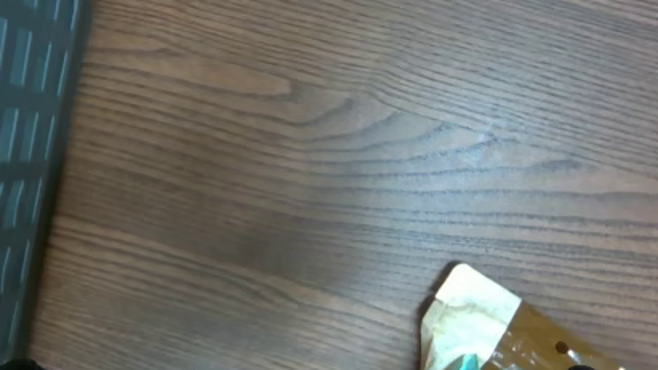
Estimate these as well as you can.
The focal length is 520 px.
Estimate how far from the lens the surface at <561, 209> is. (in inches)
Roughly 13.2 inches

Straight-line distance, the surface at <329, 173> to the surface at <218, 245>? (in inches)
Roughly 3.4 inches

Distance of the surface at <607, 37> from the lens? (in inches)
Roughly 13.1 inches

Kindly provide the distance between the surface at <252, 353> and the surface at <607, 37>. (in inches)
Roughly 11.8 inches

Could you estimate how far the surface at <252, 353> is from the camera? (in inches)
Roughly 13.2 inches

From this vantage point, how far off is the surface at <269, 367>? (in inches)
Roughly 13.3 inches

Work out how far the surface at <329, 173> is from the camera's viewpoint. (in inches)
Roughly 13.1 inches

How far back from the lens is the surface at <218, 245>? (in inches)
Roughly 13.1 inches

